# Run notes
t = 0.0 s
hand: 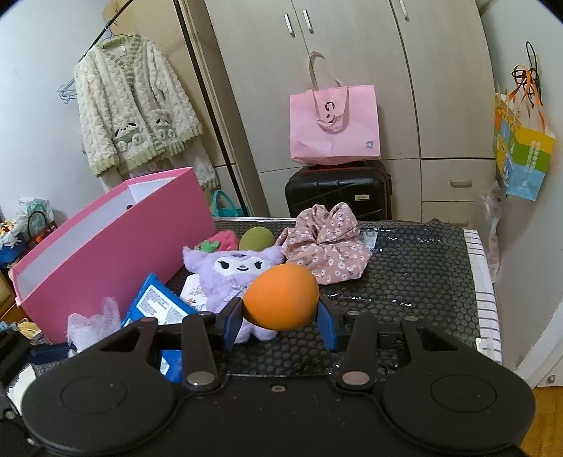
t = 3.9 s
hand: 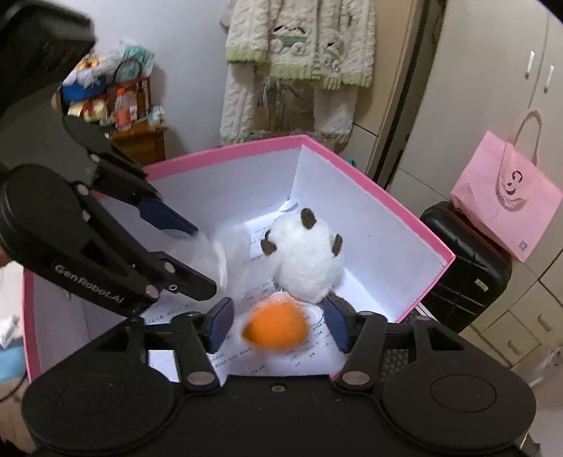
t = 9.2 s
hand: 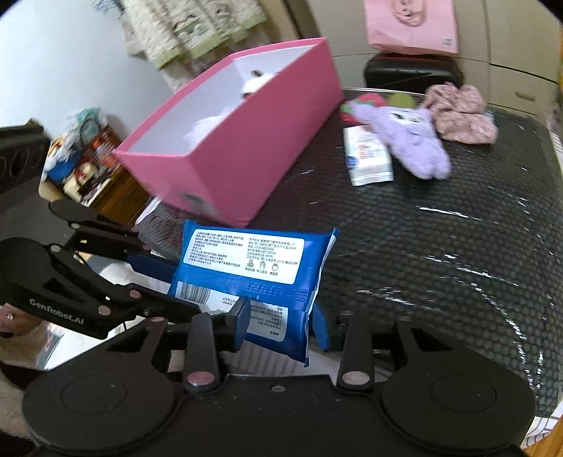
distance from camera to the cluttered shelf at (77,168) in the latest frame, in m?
0.971 m from the camera.

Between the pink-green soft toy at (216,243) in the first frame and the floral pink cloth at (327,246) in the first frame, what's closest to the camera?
The floral pink cloth is the nearer one.

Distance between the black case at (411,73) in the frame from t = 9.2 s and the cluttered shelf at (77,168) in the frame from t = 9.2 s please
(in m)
Approximately 1.467 m.

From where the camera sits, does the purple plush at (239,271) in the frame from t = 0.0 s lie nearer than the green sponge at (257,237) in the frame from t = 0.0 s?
Yes

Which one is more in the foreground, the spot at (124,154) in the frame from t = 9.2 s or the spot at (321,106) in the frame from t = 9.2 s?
The spot at (124,154) in the frame from t = 9.2 s sits closer.

